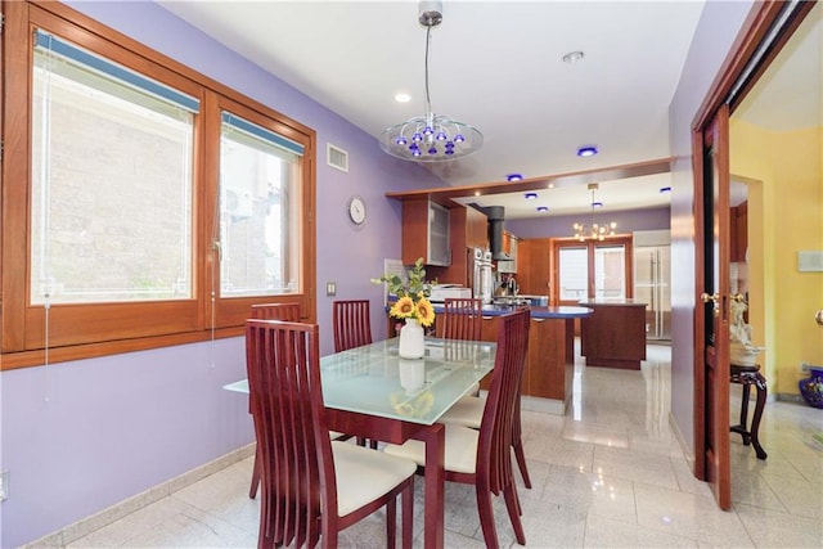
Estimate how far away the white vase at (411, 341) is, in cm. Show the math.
Edge pixels: (413, 318), (410, 359)
Physical size ≈ 22.8 cm
Apparent size = √((413 - 410)² + (359 - 318)²) = 41 px
Focal length ≈ 380 px
Distance from the camera = focal length × physical size / apparent size = 380 × 22.8 / 41 = 211.3 cm
